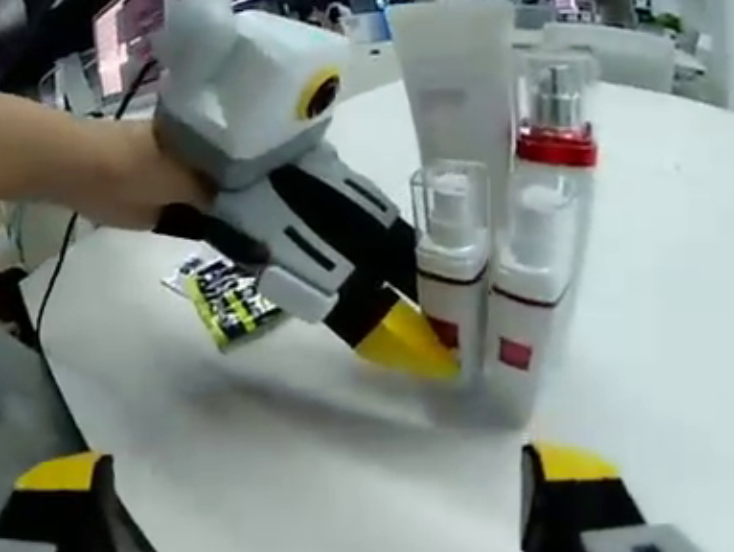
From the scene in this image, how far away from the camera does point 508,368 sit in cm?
16.3

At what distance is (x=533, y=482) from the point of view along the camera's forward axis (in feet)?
0.28

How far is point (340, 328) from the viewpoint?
0.17 metres

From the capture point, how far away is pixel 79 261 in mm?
434

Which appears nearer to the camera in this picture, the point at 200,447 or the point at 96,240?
the point at 200,447

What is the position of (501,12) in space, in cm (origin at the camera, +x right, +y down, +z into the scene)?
(6.1, -11.2, 13.9)

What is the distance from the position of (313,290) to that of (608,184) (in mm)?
375

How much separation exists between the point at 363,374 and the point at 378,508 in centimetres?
8.5

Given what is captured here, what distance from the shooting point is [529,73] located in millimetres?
144

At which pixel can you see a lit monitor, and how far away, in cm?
(129, 29), 53.0 cm

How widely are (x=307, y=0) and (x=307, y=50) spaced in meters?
5.44

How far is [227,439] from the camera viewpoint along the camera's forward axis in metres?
0.20

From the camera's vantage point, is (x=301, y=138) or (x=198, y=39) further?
(x=301, y=138)

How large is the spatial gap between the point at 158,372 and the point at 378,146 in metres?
0.43

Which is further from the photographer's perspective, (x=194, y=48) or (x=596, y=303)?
(x=596, y=303)

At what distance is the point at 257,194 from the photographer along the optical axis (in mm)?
166

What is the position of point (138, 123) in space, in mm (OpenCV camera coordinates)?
(-103, -71, 154)

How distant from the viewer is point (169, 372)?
0.25m
